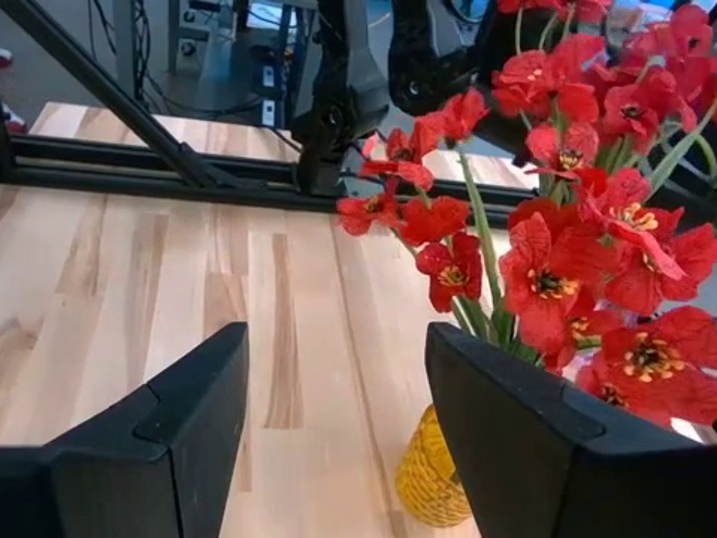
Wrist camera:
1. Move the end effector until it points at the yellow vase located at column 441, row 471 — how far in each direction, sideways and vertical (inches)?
3.2 inches to the right; 7.3 inches down
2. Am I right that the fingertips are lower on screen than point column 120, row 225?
yes
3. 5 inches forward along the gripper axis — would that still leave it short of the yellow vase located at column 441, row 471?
yes
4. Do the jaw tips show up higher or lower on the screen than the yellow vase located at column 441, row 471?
higher
